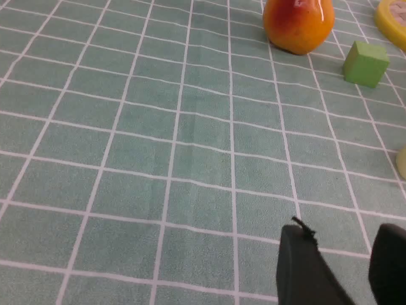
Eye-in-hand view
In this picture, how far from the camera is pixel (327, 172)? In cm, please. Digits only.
31.4
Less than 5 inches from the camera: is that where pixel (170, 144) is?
No.
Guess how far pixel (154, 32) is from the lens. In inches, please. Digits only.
16.4
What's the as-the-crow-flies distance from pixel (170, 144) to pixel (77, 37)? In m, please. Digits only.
0.165
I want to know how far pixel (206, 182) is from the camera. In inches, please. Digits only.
10.8
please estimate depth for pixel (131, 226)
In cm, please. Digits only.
23.4
